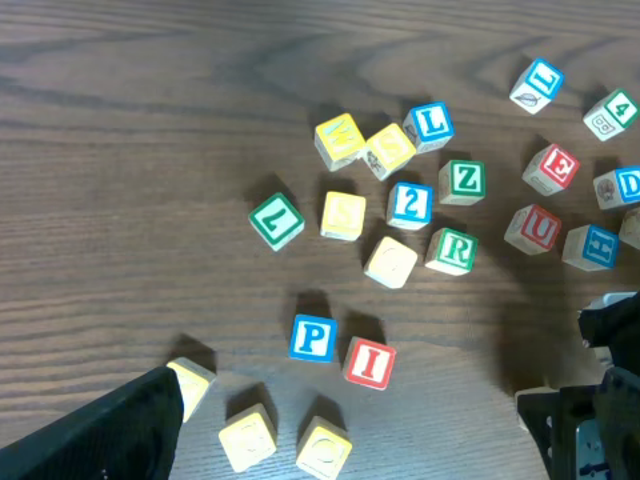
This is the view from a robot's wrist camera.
1. Which image direction, left or right, takes a centred tool away from the cube at column 463, row 172?
left
2. After turning the picture upside down, would the yellow block at column 246, row 438 end up nearer the bottom edge than the cube at column 463, row 172?
no
3. If someone crossed the cube at column 463, row 172 over to the gripper's opposite side, would it move right or left as seen by the camera?
left
4. Tearing strips off a print of this image starting at its top, which of the yellow block at column 246, row 438 or the cube at column 463, row 172 is torn away first?
the cube
